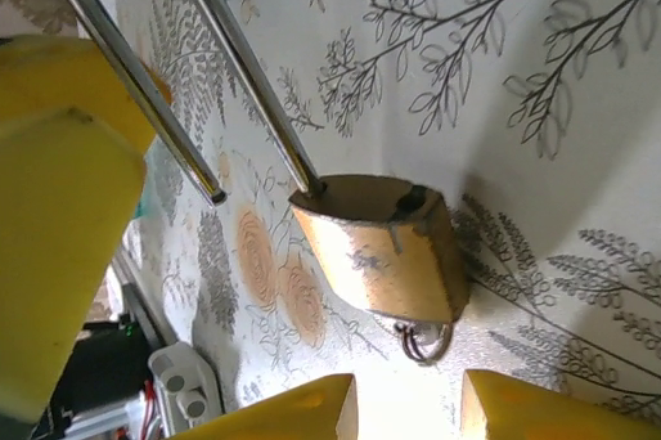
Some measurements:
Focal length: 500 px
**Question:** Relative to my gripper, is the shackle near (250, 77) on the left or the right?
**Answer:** left

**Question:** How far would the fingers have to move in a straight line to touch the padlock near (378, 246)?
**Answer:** 3.1 cm

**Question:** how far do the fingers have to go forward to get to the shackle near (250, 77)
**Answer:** 1.2 cm

